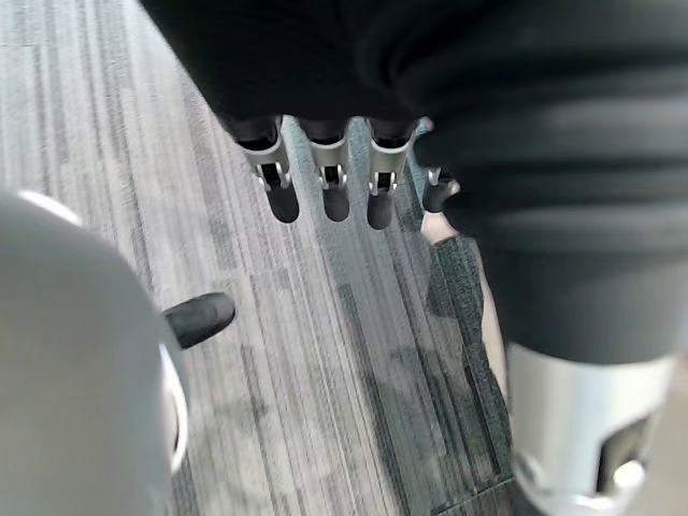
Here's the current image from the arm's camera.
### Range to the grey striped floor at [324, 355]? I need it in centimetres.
The grey striped floor at [324, 355] sits about 53.7 cm away.

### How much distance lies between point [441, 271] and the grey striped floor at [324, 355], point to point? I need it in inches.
approx 10.6 in

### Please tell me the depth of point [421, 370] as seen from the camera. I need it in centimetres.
Its depth is about 57.0 cm.

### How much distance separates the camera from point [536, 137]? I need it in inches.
The depth is 1.8 in.

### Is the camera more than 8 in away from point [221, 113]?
No

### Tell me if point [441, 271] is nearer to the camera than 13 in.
No

